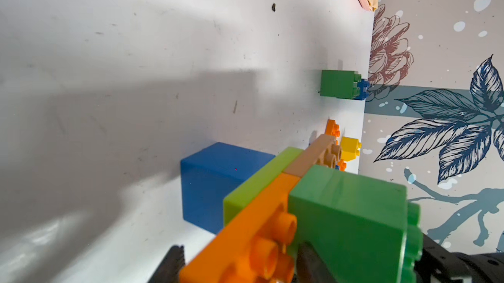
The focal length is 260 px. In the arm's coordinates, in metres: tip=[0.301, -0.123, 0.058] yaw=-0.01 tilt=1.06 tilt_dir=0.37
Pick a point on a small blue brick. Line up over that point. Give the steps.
Small blue brick: pixel (215, 182)
Spot straight below the gripper: (239, 254)
Gap right in the image ≈ 0.020 m, ignoring height (the point only appears left of the landing spot because of the viewpoint)
Gap up in the image ≈ 0.014 m
Image right, in the arm's axes = (cos(yaw), sin(yaw)) = (cos(-0.01), sin(-0.01)) = (1.000, -0.010)
Image up, in the arm's axes = (-sin(yaw), cos(yaw)) = (0.010, 1.000)
Move = gap right × image right + gap up × image up = 0.020 × (1.000, -0.010) + 0.014 × (0.010, 1.000) = (0.020, 0.014) m
Goal = tip + move = (0.301, -0.123) + (0.020, 0.014) = (0.321, -0.109) m
Length of the move = √(0.020² + 0.014²) = 0.024 m
Lined up to begin with (within 0.02 m)? 0.024 ≥ 0.02, so no
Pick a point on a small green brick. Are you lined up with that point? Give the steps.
Small green brick: pixel (353, 233)
Spot straight below the gripper: (239, 254)
Gap right in the image ≈ 0.014 m
Gap up in the image ≈ 0.013 m
Image right, in the arm's axes = (cos(yaw), sin(yaw)) = (cos(-0.01), sin(-0.01)) = (1.000, -0.010)
Image up, in the arm's axes = (-sin(yaw), cos(yaw)) = (0.010, 1.000)
Move = gap right × image right + gap up × image up = 0.014 × (1.000, -0.010) + 0.013 × (0.010, 1.000) = (0.014, 0.013) m
Goal = tip + move = (0.301, -0.123) + (0.014, 0.013) = (0.315, -0.110) m
Length of the move = √(0.014² + 0.013²) = 0.019 m
Lined up (within 0.02 m)? 0.019 < 0.02, so yes
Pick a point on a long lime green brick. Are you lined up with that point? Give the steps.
Long lime green brick: pixel (256, 188)
Spot straight below the gripper: (239, 254)
Gap right in the image ≈ 0.014 m
Gap up in the image ≈ 0.019 m
Image right, in the arm's axes = (cos(yaw), sin(yaw)) = (cos(-0.01), sin(-0.01)) = (1.000, -0.010)
Image up, in the arm's axes = (-sin(yaw), cos(yaw)) = (0.010, 1.000)
Move = gap right × image right + gap up × image up = 0.014 × (1.000, -0.010) + 0.019 × (0.010, 1.000) = (0.014, 0.019) m
Goal = tip + move = (0.301, -0.123) + (0.014, 0.019) = (0.315, -0.104) m
Length of the move = √(0.014² + 0.019²) = 0.024 m
Lined up (within 0.02 m)? 0.024 ≥ 0.02, so no
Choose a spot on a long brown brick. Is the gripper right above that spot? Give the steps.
Long brown brick: pixel (307, 159)
Spot straight below the gripper: (239, 254)
Gap right in the image ≈ 0.051 m
Gap up in the image ≈ 0.023 m
Image right, in the arm's axes = (cos(yaw), sin(yaw)) = (cos(-0.01), sin(-0.01)) = (1.000, -0.010)
Image up, in the arm's axes = (-sin(yaw), cos(yaw)) = (0.010, 1.000)
Move = gap right × image right + gap up × image up = 0.051 × (1.000, -0.010) + 0.023 × (0.010, 1.000) = (0.051, 0.022) m
Goal = tip + move = (0.301, -0.123) + (0.051, 0.022) = (0.352, -0.101) m
Length of the move = √(0.051² + 0.022²) = 0.056 m
Lined up (within 0.02 m)? 0.056 ≥ 0.02, so no
